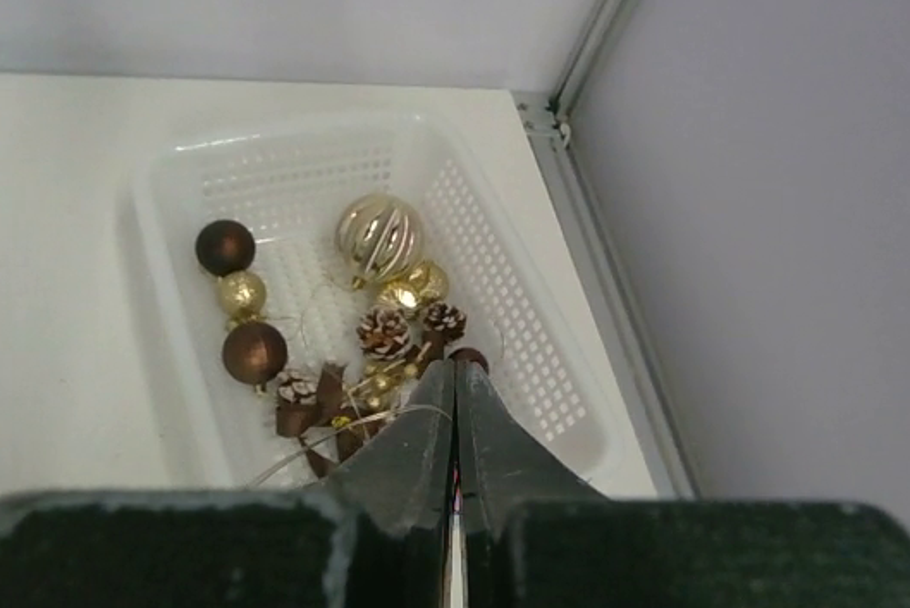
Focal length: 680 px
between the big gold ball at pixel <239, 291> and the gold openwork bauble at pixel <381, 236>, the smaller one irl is the big gold ball.
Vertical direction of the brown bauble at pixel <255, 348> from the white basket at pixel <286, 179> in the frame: down
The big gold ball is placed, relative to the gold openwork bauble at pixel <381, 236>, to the left in this shot.
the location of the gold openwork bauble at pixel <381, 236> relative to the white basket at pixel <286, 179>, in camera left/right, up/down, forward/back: 0.083 meters to the right, 0.050 meters down and 0.024 meters back
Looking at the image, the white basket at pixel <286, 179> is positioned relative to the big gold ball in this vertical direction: up.
